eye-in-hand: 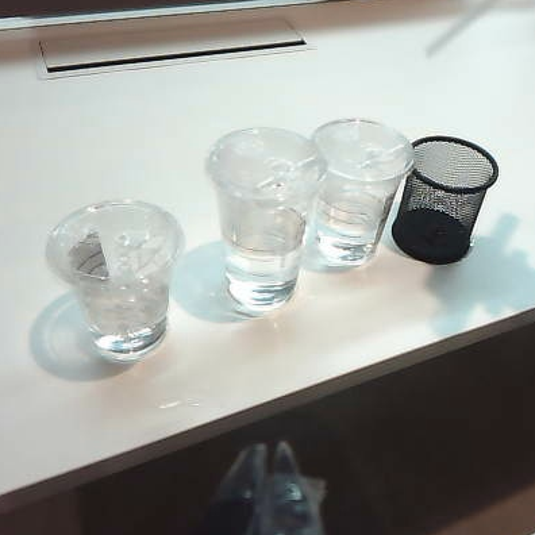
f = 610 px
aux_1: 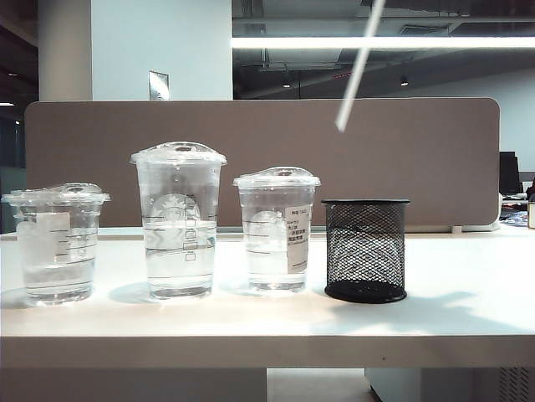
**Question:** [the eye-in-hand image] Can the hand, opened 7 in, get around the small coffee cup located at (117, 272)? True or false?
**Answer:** True

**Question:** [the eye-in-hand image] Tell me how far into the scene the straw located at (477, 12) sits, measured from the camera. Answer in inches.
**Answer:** Around 44.2 in

